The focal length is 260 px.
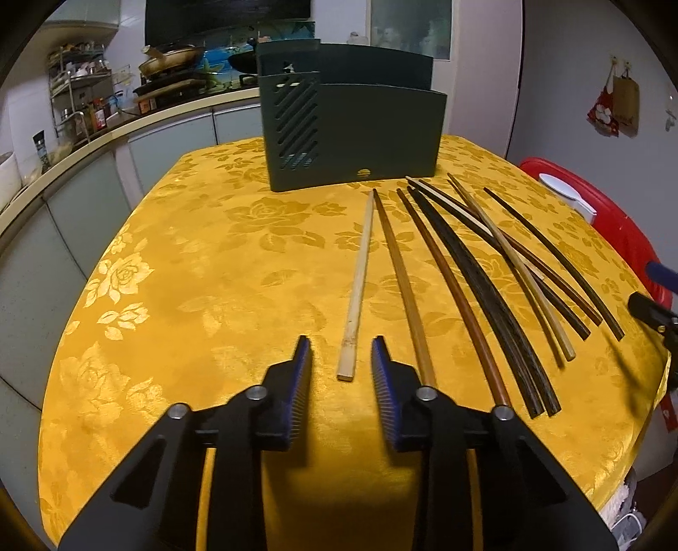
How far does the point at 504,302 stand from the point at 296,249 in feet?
0.502

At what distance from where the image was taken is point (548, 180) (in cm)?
46.2

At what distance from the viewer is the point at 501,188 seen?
0.997 feet

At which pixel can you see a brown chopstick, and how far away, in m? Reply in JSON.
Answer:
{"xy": [398, 271], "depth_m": 0.173}

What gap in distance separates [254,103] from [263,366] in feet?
3.070

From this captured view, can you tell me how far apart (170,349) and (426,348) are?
0.474ft

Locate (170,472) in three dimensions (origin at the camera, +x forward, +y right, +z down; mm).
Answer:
(40, -41, 46)

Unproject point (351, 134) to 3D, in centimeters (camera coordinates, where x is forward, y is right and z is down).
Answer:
(24.1, 1.4, -15.3)

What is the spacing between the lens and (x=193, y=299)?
0.510ft

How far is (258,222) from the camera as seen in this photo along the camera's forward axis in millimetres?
222

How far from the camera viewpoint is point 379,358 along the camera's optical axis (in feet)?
0.344

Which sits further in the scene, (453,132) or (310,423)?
(453,132)

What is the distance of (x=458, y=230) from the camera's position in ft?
0.707

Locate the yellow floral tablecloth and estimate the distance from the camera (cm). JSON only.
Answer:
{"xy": [190, 276], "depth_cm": 17.2}

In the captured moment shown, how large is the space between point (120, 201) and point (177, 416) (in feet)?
3.678

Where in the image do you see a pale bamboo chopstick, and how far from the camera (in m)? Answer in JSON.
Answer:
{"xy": [356, 288], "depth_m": 0.164}

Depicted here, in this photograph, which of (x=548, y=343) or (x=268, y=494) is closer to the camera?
(x=268, y=494)

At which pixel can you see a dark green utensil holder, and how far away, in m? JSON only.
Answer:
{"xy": [356, 132], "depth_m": 0.241}

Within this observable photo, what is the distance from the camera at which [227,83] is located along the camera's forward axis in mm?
1006

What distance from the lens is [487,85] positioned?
58.6 centimetres

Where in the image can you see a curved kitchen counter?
(63, 170)

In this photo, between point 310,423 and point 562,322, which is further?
point 562,322
